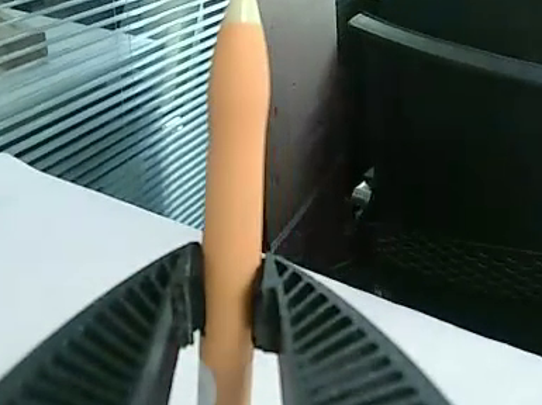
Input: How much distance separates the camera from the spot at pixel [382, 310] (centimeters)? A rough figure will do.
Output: Approx. 62 centimeters.
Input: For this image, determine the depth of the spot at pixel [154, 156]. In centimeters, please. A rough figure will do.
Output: Approx. 125 centimeters.
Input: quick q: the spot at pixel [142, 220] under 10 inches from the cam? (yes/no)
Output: No.
